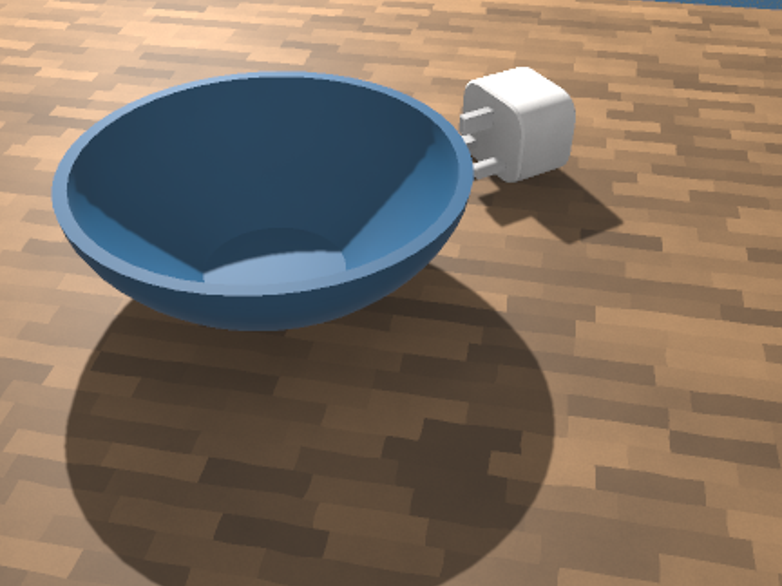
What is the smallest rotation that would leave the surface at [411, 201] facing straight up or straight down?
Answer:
47°
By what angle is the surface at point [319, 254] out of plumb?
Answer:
90°
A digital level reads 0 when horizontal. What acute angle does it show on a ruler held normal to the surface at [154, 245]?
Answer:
52°
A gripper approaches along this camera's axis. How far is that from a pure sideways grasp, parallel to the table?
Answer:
39°
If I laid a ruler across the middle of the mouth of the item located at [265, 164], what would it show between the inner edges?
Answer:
134 mm
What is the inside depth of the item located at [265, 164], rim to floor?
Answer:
46 mm
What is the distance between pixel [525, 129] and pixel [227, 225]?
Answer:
128 mm
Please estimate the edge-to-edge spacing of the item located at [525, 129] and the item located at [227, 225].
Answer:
33 mm
